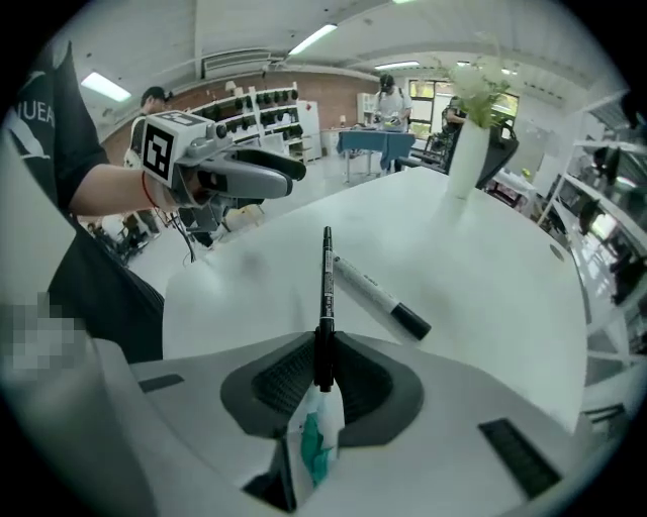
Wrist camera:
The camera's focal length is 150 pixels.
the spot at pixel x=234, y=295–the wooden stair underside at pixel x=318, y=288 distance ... No wooden stair underside visible
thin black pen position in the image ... x=327, y=288
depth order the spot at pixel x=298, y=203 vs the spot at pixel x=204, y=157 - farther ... The spot at pixel x=298, y=203
